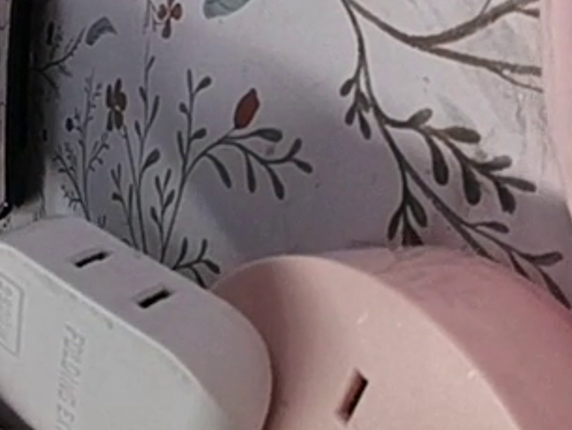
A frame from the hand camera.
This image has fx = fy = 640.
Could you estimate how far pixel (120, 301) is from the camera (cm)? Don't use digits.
Nine centimetres.

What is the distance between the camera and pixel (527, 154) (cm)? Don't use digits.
Nine centimetres.

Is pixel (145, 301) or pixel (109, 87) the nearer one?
Pixel (145, 301).

